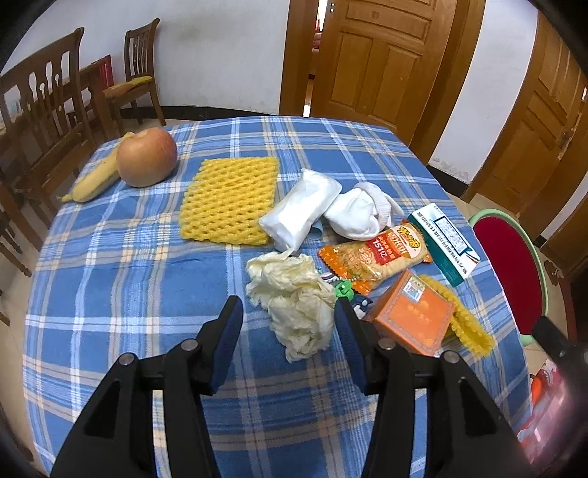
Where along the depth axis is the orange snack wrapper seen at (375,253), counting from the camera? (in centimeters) 17.0 centimeters
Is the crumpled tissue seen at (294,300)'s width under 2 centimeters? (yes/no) no
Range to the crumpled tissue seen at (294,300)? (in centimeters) 12.3 centimeters
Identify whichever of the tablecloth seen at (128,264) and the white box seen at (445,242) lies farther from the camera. the white box
